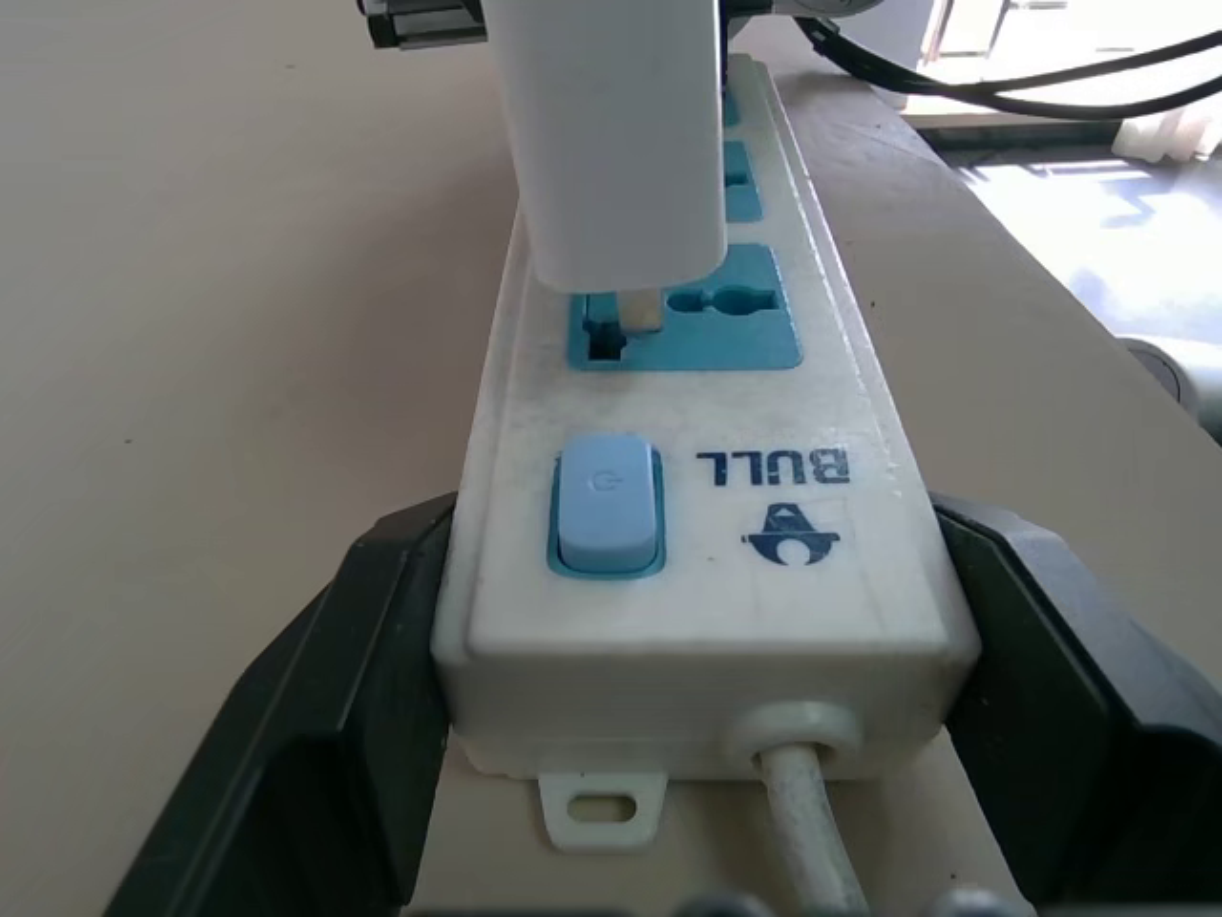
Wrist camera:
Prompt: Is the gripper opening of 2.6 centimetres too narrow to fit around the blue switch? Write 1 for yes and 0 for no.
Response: 0

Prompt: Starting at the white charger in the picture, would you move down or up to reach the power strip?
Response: Down

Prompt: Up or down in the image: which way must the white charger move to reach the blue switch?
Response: Down

